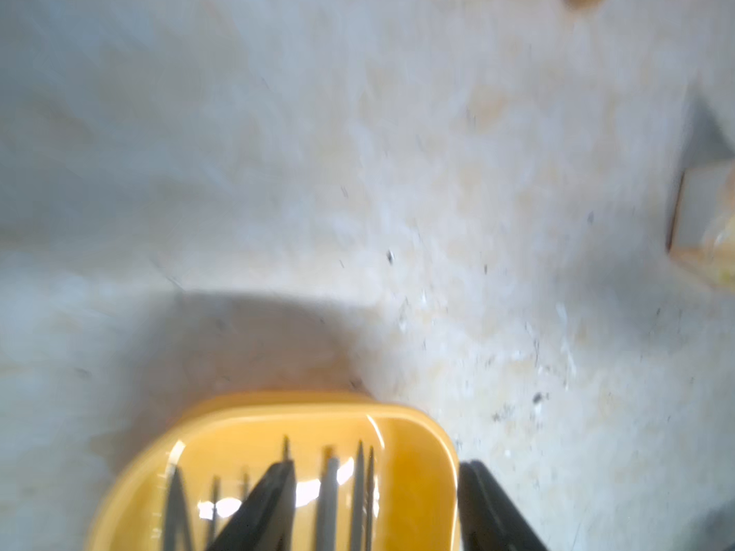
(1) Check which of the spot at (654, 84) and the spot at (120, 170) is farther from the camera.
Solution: The spot at (654, 84).
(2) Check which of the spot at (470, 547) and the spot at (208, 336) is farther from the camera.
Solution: The spot at (208, 336).
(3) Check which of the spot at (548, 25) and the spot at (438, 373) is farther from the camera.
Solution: The spot at (548, 25).
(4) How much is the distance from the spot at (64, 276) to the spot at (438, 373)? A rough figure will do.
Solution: 23 centimetres.
